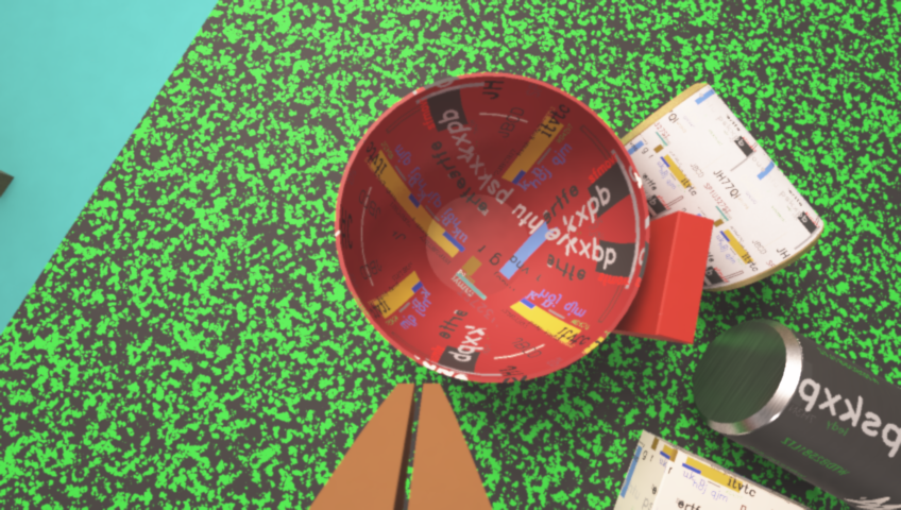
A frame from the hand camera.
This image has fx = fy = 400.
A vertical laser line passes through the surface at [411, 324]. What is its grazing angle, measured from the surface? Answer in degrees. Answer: 25 deg
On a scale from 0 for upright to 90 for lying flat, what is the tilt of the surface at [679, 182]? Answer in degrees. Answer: 45 deg
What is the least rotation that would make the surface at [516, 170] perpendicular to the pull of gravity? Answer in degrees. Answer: 50 deg
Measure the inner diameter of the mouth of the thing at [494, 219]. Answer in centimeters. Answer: 15.3 cm
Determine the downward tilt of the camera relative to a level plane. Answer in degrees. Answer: 82 deg
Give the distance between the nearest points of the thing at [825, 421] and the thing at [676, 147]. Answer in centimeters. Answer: 2.8 cm
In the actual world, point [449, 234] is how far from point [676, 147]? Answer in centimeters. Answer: 14.5 cm
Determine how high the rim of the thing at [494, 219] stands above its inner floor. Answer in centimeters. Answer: 8.0 cm
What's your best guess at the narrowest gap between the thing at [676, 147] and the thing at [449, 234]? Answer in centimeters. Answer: 2.2 cm
